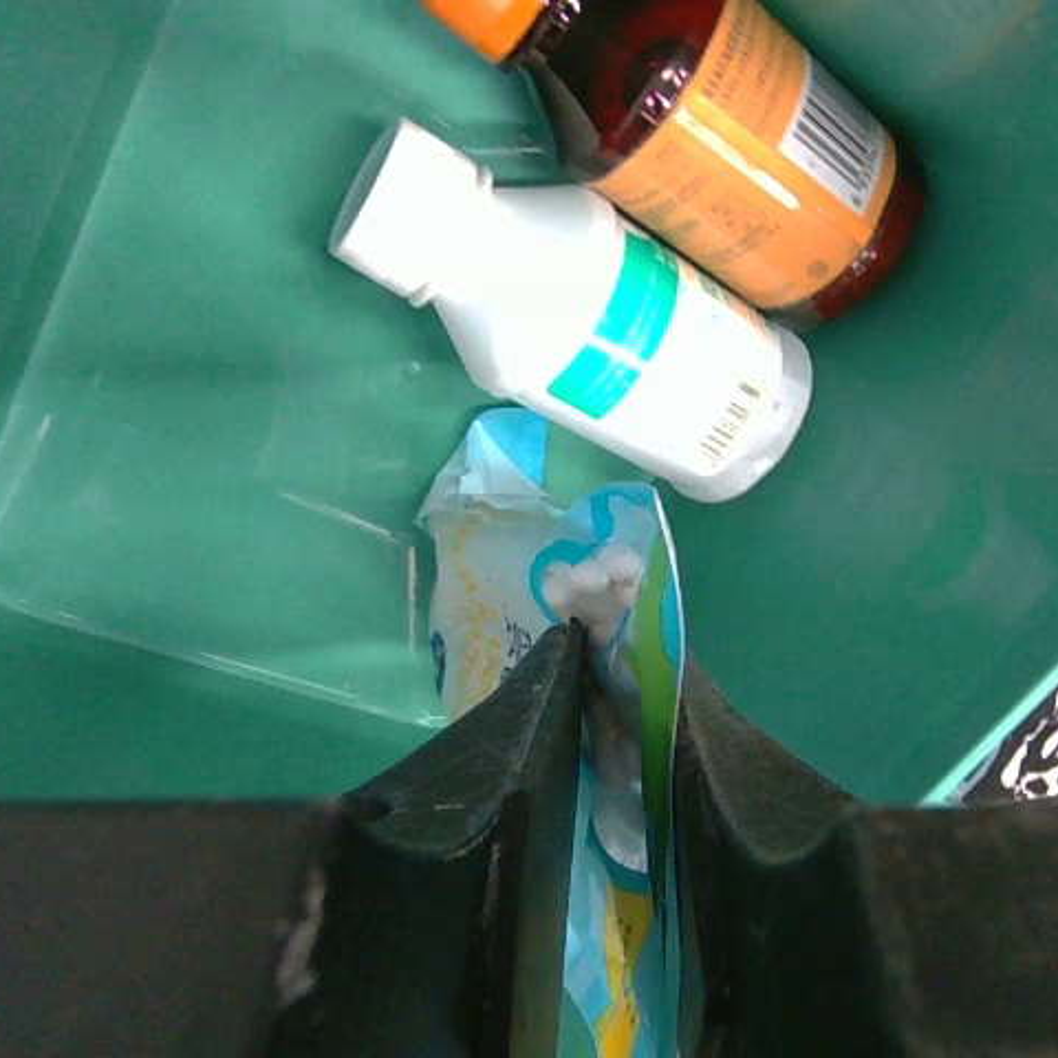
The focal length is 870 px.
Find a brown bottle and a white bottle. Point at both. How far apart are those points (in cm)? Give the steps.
Brown bottle: pixel (693, 111), depth ≈ 14.7 cm
White bottle: pixel (576, 318), depth ≈ 16.1 cm
Difference in the image plane ≈ 3.8 cm
Depth difference = 16.1 − 14.7 = 1.4 cm
Distance = √(difference in the image plane² + depth difference²) = √(3.8² + 1.4²) = 4.0 cm
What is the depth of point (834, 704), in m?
0.16
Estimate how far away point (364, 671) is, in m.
0.25
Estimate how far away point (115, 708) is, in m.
0.20
